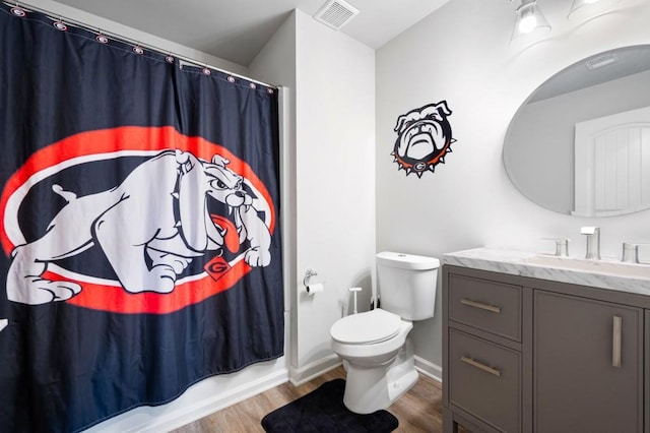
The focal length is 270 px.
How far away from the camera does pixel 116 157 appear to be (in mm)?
1341

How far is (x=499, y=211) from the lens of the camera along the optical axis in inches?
61.8

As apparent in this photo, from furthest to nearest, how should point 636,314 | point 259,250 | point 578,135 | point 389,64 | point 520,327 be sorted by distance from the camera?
point 389,64, point 259,250, point 578,135, point 520,327, point 636,314

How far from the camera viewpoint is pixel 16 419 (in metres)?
1.12

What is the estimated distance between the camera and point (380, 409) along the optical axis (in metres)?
1.57

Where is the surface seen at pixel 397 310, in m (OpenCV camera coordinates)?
(0.49, 0.63, 1.82)

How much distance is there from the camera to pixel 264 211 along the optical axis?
183 centimetres

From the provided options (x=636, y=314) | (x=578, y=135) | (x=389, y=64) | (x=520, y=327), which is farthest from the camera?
(x=389, y=64)

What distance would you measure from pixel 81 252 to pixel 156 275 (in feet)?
1.09

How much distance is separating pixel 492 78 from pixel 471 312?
1.35 m

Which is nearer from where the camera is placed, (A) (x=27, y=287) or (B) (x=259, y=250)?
(A) (x=27, y=287)

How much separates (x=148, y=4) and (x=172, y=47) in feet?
1.50

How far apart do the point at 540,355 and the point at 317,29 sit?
2285 millimetres

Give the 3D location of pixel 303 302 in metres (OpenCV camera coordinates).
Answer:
(-0.15, 0.60, 1.89)

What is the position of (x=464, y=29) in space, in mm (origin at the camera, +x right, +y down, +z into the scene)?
(891, -1189, 1715)

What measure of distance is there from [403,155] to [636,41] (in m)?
1.21

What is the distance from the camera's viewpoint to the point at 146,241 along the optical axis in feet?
4.61

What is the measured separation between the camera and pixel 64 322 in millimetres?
1202

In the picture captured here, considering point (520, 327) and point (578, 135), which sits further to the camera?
point (578, 135)

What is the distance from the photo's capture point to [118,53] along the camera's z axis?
1365 mm

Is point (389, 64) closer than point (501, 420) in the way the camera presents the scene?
No

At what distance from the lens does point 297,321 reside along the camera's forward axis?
1.87 metres

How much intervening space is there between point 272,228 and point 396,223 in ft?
3.20
